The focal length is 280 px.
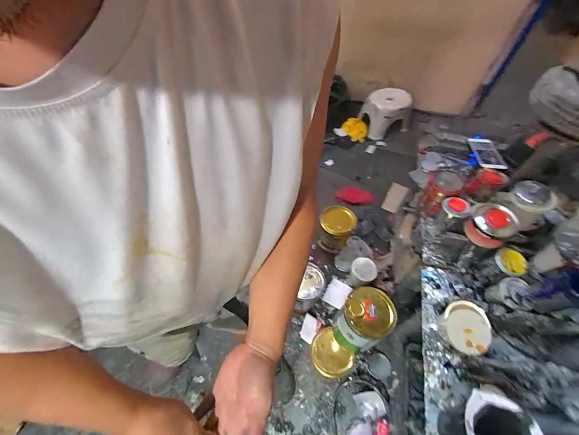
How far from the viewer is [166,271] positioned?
26.6cm

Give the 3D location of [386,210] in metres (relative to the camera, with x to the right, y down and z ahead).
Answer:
(0.585, -0.040, 1.707)

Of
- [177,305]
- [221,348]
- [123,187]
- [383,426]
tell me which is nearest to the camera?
[123,187]

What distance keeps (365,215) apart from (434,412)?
1.196 meters

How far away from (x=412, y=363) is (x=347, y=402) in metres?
0.323

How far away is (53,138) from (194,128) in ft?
0.247

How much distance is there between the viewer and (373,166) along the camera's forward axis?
2000mm

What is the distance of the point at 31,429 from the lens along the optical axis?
42.16 inches

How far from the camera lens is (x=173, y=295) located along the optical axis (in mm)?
297

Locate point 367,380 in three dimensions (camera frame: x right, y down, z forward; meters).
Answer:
(0.330, 0.686, 1.192)

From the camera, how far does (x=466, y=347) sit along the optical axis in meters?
0.627

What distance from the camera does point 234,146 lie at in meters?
0.212

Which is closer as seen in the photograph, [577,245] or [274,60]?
[274,60]

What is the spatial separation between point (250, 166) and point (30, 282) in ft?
0.593

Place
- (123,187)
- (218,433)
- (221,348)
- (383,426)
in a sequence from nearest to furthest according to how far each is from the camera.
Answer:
1. (123,187)
2. (218,433)
3. (383,426)
4. (221,348)

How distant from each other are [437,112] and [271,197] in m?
2.501

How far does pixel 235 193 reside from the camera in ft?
0.814

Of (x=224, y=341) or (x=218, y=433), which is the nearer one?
(x=218, y=433)

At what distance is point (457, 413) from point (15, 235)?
829 mm

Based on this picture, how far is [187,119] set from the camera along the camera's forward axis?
7.20 inches

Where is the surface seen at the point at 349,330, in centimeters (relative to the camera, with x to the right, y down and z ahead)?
(19.8, 37.2, 92.8)

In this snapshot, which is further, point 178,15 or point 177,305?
point 177,305

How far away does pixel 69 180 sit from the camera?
0.552 feet
